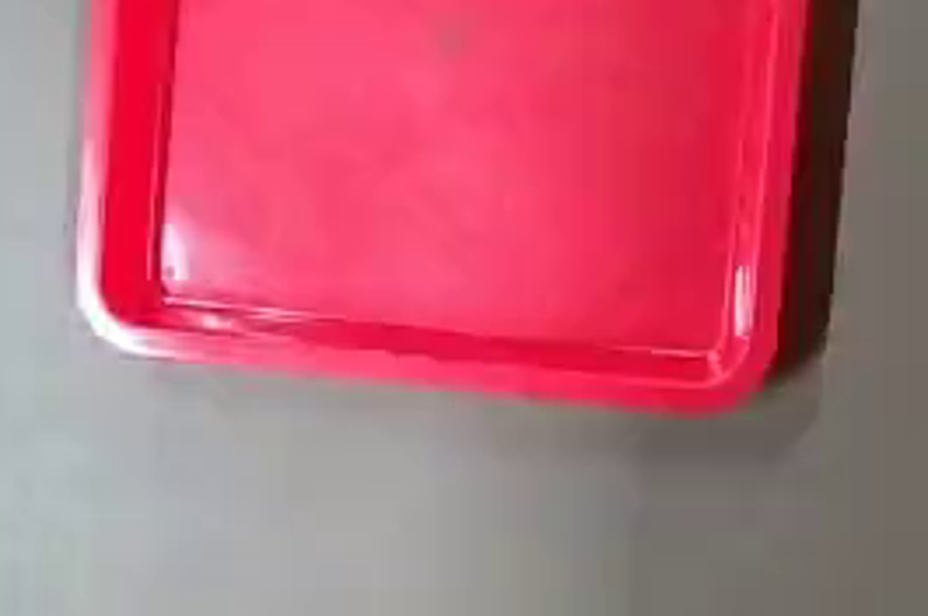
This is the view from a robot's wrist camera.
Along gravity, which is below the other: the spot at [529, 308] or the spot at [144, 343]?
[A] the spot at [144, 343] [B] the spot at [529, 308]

B

